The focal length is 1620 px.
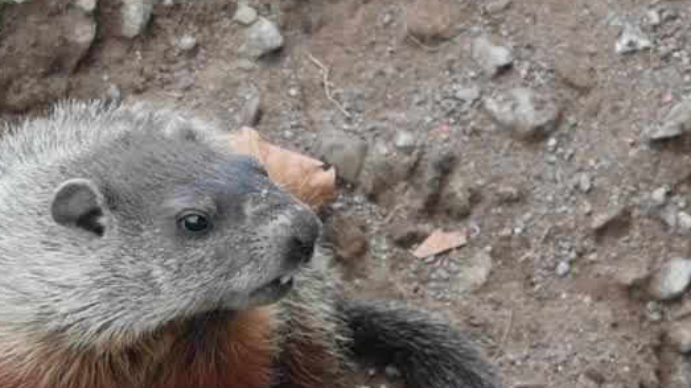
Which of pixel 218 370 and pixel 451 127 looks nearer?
pixel 218 370

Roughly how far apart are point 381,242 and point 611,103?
2.91 feet

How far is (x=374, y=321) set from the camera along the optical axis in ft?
16.1

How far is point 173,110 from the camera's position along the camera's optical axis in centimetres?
524

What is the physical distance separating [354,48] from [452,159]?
0.51 metres

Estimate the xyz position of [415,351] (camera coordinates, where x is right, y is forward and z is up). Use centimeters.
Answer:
(21, 484, -47)

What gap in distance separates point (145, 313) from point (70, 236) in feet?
1.00

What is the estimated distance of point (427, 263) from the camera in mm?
5234

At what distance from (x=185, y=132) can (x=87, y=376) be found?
722 millimetres

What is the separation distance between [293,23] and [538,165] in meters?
0.95

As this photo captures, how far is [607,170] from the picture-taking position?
526 cm

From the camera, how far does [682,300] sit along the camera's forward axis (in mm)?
5159

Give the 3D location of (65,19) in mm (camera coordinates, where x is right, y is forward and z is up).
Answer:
(-885, 5135, 552)

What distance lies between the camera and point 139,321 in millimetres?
4219

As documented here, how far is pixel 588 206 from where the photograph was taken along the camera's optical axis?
5219 mm

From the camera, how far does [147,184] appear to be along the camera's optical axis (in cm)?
423

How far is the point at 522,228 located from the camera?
5228 millimetres

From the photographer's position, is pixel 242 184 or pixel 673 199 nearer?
pixel 242 184

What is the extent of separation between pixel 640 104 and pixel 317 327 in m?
1.38

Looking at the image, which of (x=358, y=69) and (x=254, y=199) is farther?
(x=358, y=69)

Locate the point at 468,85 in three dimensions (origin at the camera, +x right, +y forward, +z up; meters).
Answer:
(0.41, 5.39, 0.36)
